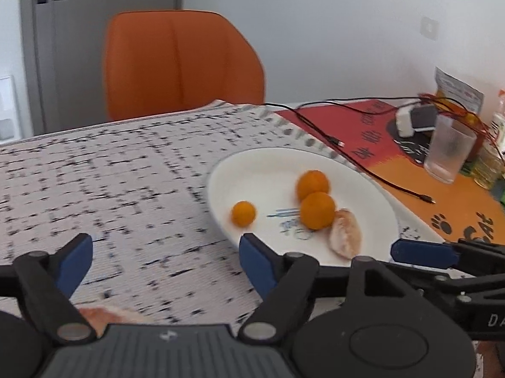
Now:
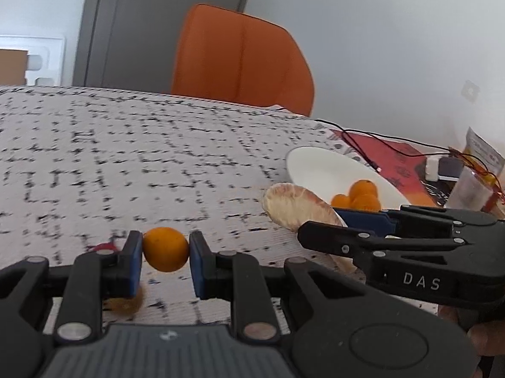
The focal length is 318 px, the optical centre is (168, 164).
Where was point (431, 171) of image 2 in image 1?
[403, 126]
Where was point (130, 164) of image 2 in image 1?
[41, 228]
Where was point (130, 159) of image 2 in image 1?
[41, 221]
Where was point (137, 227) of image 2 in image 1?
hidden
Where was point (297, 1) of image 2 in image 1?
out of view
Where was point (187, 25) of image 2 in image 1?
[108, 40]
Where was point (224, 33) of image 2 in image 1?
[151, 37]
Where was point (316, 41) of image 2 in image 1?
[258, 15]
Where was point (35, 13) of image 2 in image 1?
out of view
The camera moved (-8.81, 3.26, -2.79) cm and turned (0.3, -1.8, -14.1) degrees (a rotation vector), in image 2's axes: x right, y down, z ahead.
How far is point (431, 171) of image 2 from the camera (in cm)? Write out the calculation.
Same point in image 1: (403, 126)
Lens distortion: too large to triangulate
Depth by eye ≈ 54.4 cm
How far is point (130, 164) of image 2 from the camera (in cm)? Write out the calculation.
Same point in image 1: (41, 228)
Lens distortion: too large to triangulate
Depth by eye ≈ 31.8 cm
